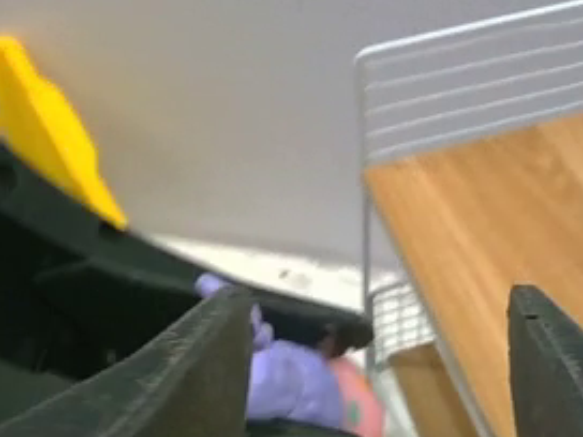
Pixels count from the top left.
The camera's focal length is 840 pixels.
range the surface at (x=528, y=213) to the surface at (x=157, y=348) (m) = 0.293
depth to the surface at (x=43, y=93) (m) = 0.770
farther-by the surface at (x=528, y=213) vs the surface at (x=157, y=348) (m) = 0.263
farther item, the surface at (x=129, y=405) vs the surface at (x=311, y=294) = surface at (x=311, y=294)
